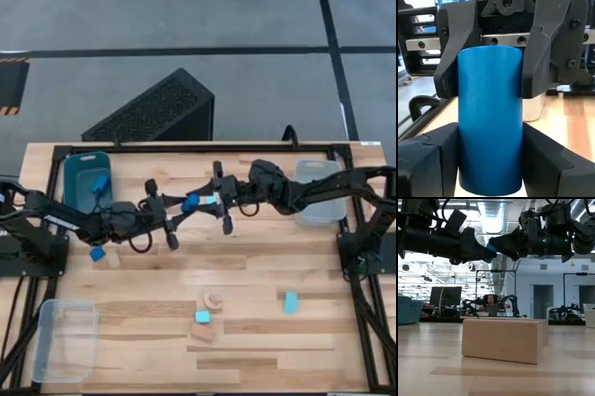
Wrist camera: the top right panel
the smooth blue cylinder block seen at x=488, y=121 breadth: 1.1in
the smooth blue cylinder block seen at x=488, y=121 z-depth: 3.4in
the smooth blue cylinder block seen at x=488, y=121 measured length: 2.5in
